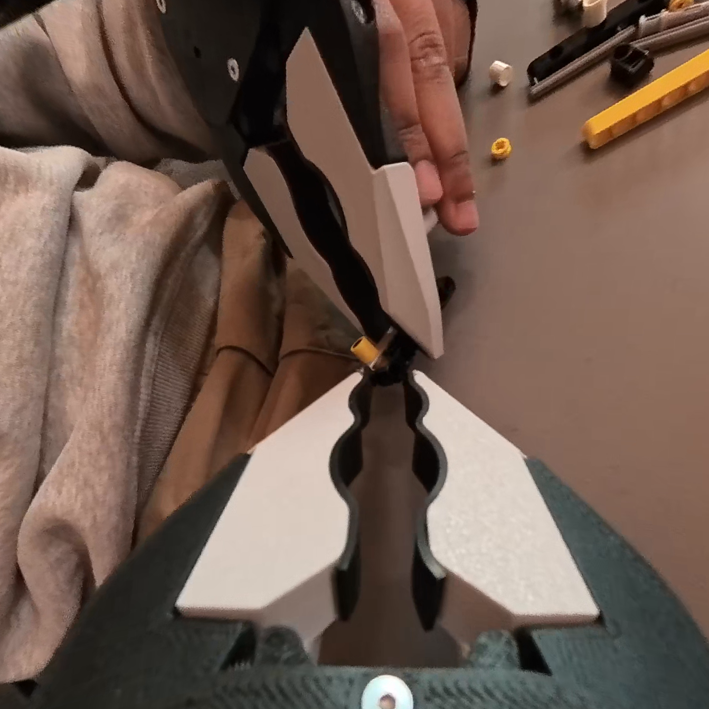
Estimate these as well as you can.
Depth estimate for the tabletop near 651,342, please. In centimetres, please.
~13.1 centimetres

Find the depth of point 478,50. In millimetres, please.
~222 millimetres

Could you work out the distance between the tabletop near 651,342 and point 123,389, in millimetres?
~216 millimetres

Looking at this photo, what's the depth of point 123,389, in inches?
~8.1 inches

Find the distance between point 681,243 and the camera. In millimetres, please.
~137 millimetres

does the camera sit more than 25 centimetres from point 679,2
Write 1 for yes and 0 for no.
0

